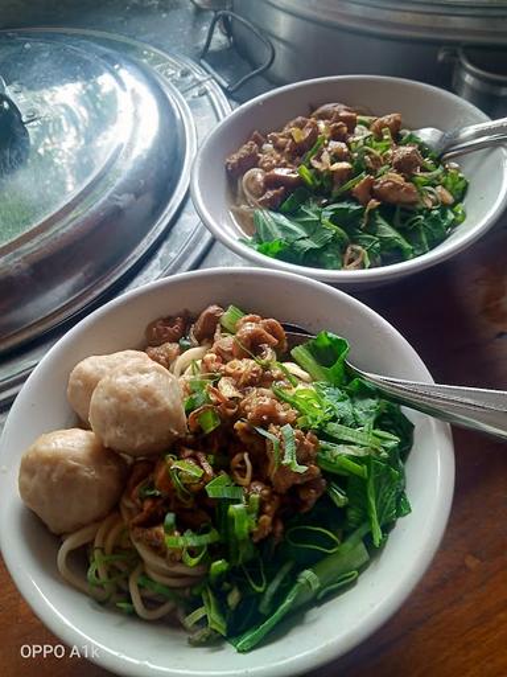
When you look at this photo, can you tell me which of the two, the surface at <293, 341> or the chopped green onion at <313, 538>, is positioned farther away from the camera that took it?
the surface at <293, 341>
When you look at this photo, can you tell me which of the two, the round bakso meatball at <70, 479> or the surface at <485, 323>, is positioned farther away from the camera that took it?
the surface at <485, 323>
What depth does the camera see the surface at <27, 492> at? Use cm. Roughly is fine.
37cm
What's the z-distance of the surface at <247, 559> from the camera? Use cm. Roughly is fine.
38cm
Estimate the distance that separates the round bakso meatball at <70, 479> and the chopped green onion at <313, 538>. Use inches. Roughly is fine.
4in
